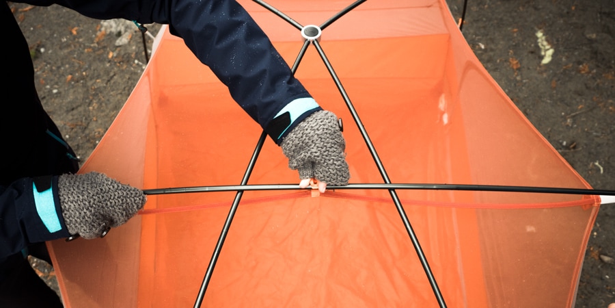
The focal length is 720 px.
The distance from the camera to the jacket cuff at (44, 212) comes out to 1.09 m.
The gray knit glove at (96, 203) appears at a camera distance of 1.11 m.
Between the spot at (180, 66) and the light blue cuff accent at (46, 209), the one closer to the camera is the light blue cuff accent at (46, 209).
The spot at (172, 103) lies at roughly 1.42 m from the camera.
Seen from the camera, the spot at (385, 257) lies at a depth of 1.26 m.
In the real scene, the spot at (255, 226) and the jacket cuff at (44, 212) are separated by 0.37 m, point to point.
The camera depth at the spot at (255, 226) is 1.30 m.
